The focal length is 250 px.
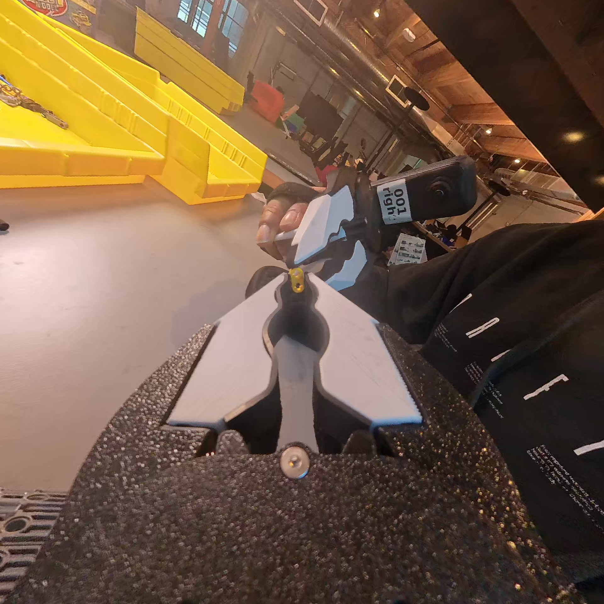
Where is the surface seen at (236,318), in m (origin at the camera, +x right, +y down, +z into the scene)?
(-0.026, 0.007, 0.099)

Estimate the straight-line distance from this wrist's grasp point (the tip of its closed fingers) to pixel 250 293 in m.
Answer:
0.176

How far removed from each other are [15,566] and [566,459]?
0.275 m

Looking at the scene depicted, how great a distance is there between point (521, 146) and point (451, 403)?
6.909m

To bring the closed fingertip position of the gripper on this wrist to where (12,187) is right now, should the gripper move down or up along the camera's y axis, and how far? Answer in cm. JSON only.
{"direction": "up", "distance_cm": 9.3}

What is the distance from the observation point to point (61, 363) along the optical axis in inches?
6.45

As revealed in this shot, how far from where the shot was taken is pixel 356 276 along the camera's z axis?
203 mm

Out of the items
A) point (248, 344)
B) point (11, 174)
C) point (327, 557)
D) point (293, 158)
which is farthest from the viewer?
point (293, 158)

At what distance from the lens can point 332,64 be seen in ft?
16.199

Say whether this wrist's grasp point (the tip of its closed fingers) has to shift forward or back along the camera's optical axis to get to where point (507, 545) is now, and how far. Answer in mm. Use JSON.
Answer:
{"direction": "back", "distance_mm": 111}

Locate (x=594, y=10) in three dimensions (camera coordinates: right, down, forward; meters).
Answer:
(3.007, -2.991, 2.603)

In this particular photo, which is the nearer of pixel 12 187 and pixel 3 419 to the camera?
pixel 3 419

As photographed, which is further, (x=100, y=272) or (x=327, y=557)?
(x=100, y=272)

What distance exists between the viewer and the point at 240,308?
106mm

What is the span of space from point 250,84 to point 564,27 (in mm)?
3846

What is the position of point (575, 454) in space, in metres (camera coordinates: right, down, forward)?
(0.179, 0.099, 0.165)

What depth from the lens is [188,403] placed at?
0.223 feet

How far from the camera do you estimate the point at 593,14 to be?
8.586 ft

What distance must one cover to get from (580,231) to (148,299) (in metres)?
0.443

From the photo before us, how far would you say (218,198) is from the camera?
471 mm

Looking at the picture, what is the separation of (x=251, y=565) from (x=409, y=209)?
0.260m

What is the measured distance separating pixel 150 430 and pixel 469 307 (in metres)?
0.334

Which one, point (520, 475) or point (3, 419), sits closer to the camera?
point (3, 419)

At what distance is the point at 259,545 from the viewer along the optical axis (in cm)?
4.1

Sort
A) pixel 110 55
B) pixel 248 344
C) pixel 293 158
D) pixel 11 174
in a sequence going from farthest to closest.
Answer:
pixel 293 158 → pixel 110 55 → pixel 11 174 → pixel 248 344

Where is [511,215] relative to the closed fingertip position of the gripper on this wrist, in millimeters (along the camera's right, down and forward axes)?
(4109, -1677, 4829)

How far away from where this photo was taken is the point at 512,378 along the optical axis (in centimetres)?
21.7
